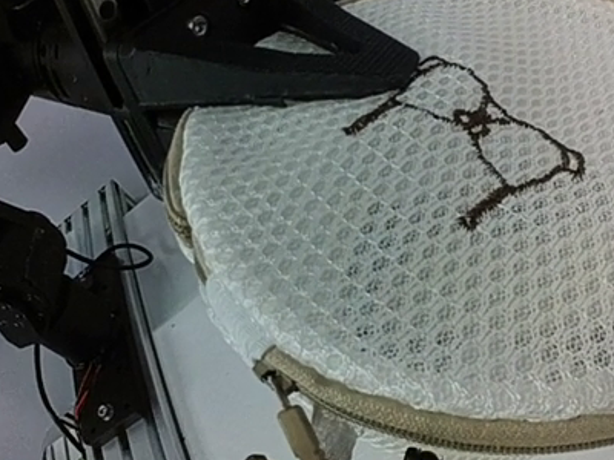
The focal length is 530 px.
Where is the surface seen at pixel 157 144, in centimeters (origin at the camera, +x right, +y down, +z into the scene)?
(-4.9, -2.7, 16.5)

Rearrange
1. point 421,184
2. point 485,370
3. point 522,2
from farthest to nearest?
point 522,2 → point 421,184 → point 485,370

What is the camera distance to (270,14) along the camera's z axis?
0.525 ft

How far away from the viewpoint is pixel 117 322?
0.433 m

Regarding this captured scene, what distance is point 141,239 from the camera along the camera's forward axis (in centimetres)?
52.3

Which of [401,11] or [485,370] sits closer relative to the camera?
[485,370]

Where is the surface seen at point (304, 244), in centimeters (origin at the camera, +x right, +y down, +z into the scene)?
(0.0, 0.3, 10.4)

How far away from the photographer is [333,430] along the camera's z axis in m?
0.103

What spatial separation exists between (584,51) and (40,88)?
0.216 meters

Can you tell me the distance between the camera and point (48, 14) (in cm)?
18.4

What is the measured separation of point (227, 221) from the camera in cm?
11.1

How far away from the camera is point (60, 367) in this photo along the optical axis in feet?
1.529

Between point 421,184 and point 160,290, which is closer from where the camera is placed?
point 421,184

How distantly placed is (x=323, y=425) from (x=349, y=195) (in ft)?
0.157

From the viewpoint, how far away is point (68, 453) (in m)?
0.394

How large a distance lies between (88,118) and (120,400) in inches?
11.69

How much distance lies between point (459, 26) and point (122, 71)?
10.2cm

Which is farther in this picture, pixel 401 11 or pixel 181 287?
pixel 181 287

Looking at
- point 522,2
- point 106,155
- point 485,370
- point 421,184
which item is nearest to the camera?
point 485,370

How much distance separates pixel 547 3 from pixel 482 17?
0.94 inches

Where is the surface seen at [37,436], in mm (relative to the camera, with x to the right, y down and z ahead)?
(-256, 195, 430)

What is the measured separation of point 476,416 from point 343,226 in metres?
0.046

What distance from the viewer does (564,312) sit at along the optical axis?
0.280 ft
